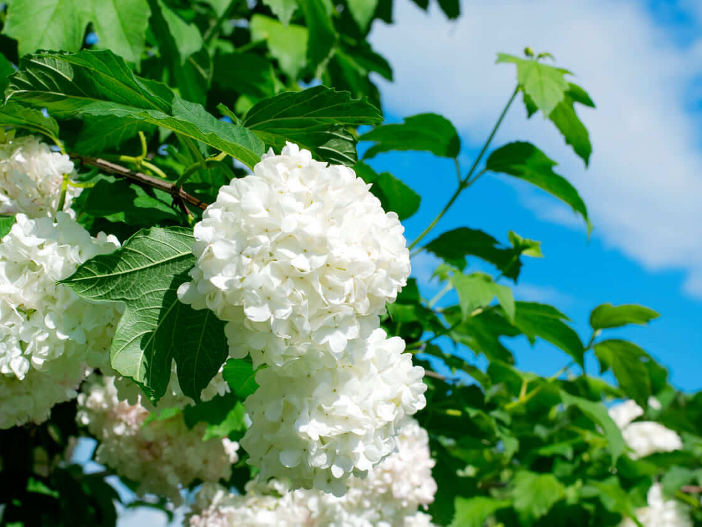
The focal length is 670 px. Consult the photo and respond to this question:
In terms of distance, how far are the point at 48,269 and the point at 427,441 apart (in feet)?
4.55

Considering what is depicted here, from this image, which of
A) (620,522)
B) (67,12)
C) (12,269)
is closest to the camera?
(12,269)

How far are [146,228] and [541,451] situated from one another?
204cm

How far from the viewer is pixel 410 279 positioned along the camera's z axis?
1.99 m

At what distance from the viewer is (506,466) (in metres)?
3.40

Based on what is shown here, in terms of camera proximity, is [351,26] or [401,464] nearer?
[401,464]

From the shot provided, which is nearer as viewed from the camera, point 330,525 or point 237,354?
point 237,354

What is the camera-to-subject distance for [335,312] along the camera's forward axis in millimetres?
1020

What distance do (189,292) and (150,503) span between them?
288 centimetres

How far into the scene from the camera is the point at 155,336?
114 cm

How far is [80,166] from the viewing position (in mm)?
1558

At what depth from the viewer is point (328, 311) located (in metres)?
1.02

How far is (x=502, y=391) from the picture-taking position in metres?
2.85

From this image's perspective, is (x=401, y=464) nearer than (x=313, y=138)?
No

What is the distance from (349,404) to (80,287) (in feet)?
1.59

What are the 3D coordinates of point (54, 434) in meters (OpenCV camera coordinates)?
(-1.36, 0.78, 3.04)

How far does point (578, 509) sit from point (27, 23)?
8.60ft

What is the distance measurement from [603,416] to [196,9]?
2.06 m

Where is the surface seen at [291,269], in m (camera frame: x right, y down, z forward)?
(-0.09, 0.01, 1.01)

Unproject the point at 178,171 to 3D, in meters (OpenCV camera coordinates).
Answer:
(-0.54, -0.29, 2.08)

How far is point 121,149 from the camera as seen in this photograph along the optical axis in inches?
71.4

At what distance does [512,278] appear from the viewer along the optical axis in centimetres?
212

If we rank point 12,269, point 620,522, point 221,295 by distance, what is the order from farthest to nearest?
point 620,522 > point 12,269 > point 221,295
